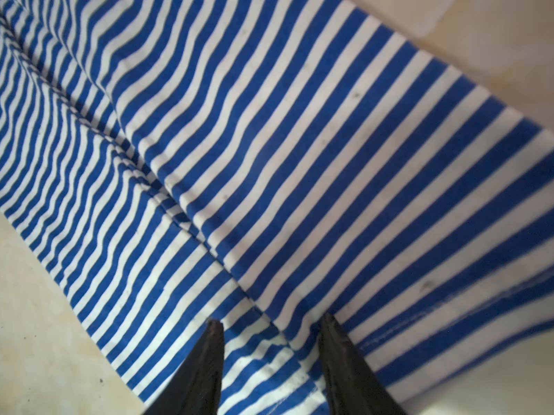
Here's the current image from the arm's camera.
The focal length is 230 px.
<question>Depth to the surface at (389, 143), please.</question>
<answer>It's about 8.2 centimeters away.</answer>
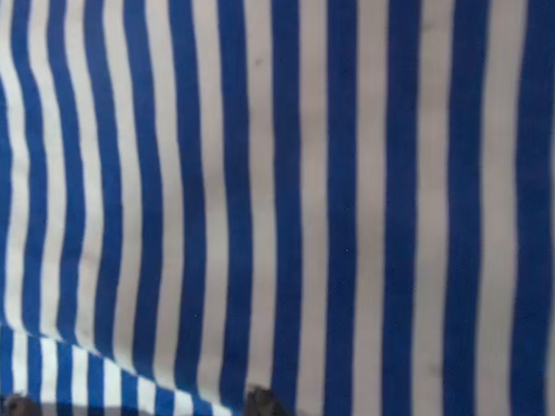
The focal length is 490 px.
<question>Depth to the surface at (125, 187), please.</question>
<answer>It's about 10.7 centimeters away.</answer>
